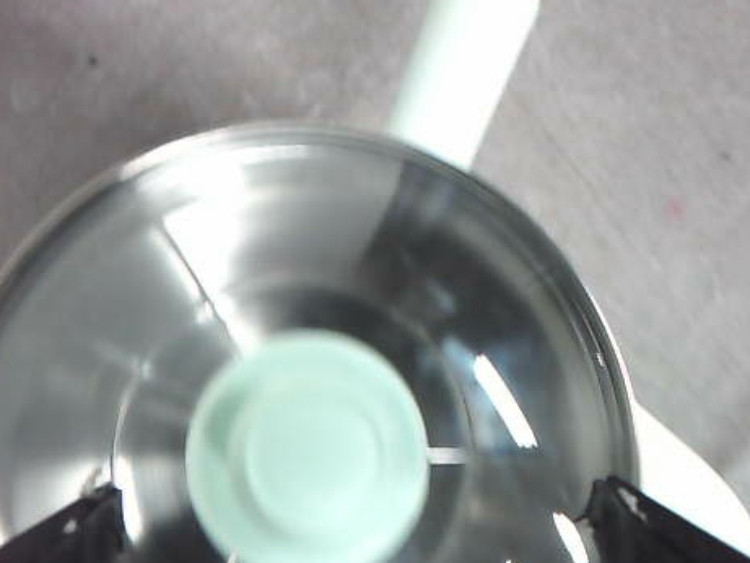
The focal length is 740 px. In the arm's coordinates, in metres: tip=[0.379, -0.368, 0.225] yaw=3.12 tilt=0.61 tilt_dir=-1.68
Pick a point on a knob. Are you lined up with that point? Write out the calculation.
Knob: pixel (306, 459)
Spot straight below the gripper: (364, 504)
Gap right in the picture ≈ -0.009 m
Gap up in the picture ≈ 0.007 m
Picture right, in the arm's axes = (cos(yaw), sin(yaw)) = (cos(3.12), sin(3.12)) = (-1.000, 0.022)
Picture up, in the arm's axes = (-sin(yaw), cos(yaw)) = (-0.022, -1.000)
Move = gap right · picture right + gap up · picture up = -0.009 · (-1.000, 0.022) + 0.007 · (-0.022, -1.000) = (0.009, -0.007) m
New position = tip + move = (0.379, -0.368) + (0.009, -0.007) = (0.388, -0.375) m
Length of the move = √(0.009² + (-0.007)²) = 0.011 m
Lined up (within 0.02 m)? 0.011 < 0.02, so yes
